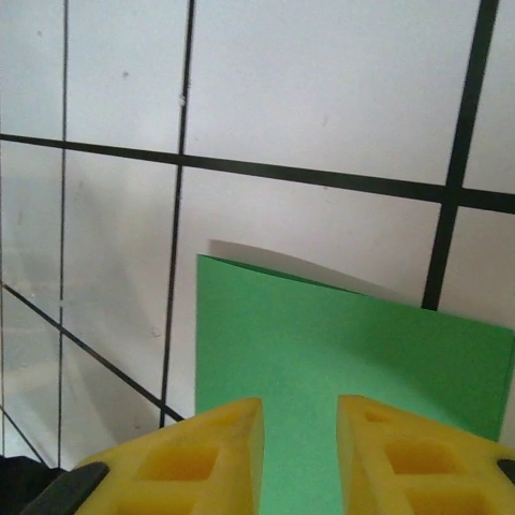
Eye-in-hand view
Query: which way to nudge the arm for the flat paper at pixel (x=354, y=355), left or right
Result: right
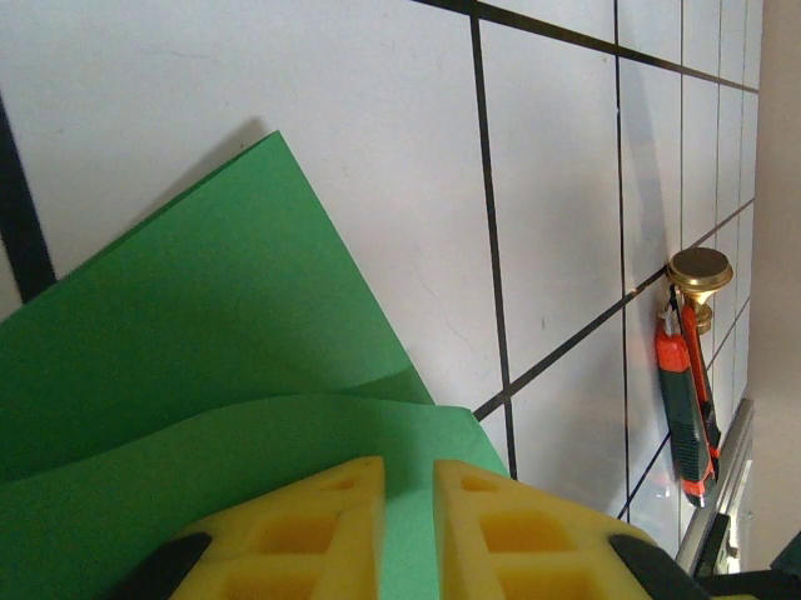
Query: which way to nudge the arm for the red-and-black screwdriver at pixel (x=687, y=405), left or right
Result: right
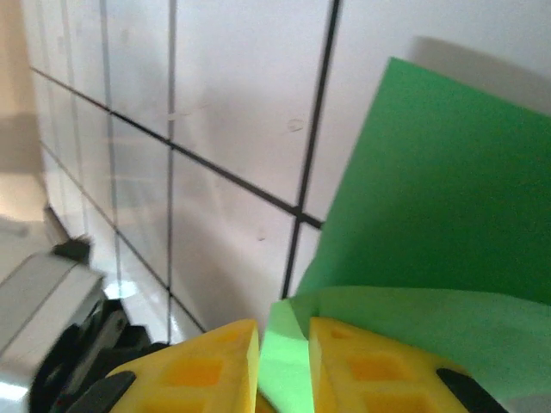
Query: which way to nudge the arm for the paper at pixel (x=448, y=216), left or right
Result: right
